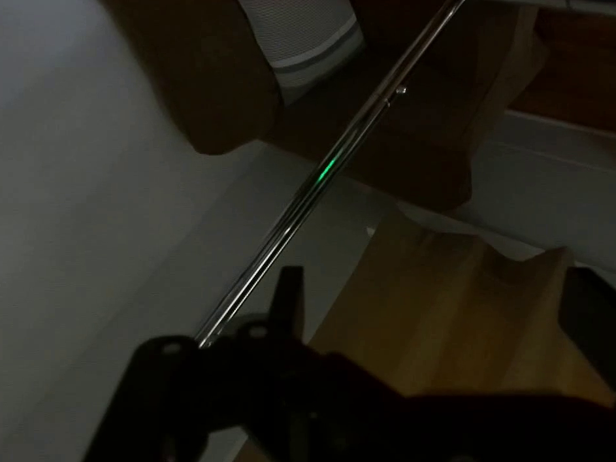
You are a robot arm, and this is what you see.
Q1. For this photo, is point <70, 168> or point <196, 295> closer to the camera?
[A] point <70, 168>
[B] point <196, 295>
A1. A

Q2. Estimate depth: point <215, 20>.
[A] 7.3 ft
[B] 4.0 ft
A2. B

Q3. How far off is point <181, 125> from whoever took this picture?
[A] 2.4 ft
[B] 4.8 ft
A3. B

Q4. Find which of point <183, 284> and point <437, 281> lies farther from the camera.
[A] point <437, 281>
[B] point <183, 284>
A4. B

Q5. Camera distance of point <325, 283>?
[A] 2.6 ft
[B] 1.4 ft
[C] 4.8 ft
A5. C

